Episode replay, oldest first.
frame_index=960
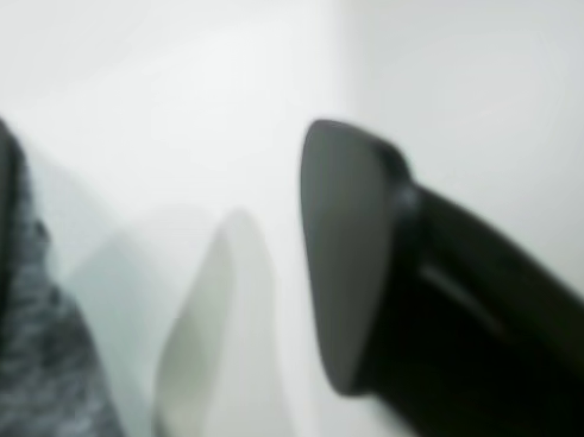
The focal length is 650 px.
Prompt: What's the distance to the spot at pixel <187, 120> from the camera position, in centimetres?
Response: 12.9 centimeters

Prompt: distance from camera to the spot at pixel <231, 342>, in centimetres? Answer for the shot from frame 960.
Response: 12.4 centimeters

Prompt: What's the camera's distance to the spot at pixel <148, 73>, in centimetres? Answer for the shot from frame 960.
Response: 12.8 centimeters

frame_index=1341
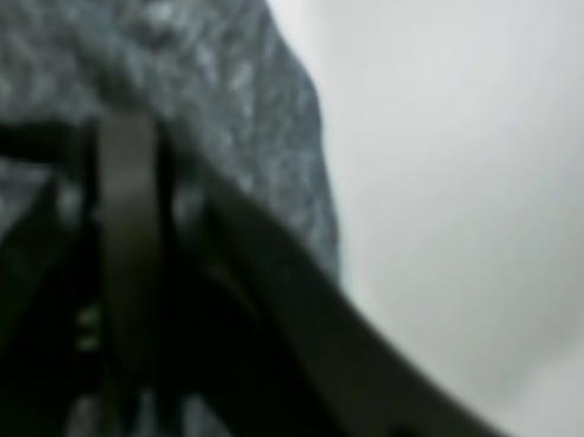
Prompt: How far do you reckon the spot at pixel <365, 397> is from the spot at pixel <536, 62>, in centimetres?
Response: 12.4 centimeters

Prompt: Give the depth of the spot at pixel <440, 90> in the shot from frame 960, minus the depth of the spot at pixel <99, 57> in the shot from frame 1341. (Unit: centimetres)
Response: 4.6 centimeters

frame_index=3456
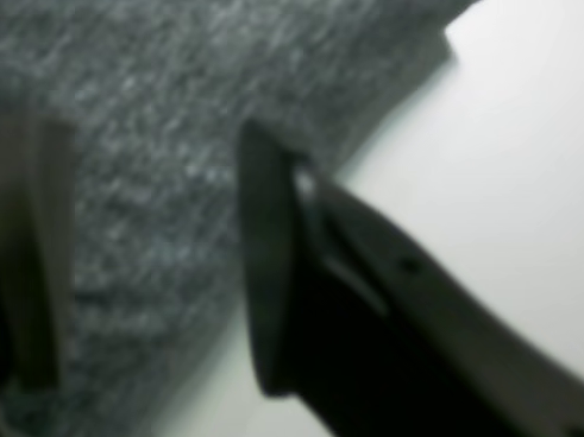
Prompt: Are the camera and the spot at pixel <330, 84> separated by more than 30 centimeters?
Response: no

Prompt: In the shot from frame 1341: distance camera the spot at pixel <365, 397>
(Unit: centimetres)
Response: 6.5 centimeters

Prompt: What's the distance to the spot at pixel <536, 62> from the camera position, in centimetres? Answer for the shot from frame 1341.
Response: 16.6 centimeters

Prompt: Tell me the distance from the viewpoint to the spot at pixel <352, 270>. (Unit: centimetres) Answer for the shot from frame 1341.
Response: 13.4 centimeters

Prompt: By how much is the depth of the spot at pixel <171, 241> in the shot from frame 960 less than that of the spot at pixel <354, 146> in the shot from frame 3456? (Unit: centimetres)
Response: 8.5 centimeters

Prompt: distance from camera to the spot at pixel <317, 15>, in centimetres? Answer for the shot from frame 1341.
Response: 13.8 centimeters

